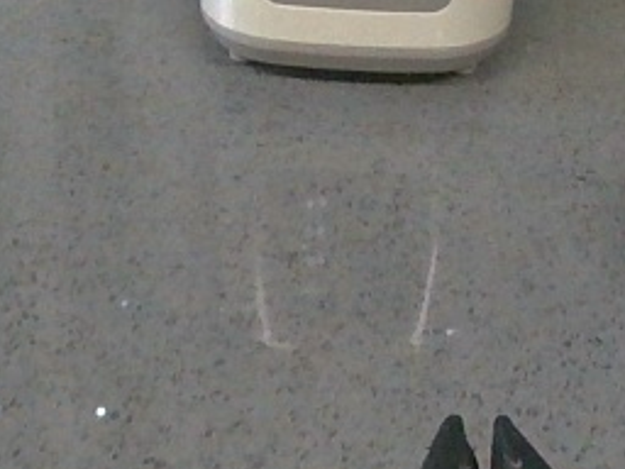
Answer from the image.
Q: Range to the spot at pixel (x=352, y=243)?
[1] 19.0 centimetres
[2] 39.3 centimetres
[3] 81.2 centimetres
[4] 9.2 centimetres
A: 2
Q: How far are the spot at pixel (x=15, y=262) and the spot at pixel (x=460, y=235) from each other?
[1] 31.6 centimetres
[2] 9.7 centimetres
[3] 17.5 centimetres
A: 3
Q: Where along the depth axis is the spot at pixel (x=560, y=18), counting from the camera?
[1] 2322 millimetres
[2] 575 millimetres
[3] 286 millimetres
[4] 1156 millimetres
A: 2
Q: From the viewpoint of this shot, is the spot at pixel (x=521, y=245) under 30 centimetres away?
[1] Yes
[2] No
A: 2
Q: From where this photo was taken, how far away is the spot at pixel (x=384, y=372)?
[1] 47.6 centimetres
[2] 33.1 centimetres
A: 2
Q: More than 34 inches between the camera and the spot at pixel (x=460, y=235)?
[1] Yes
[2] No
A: 2
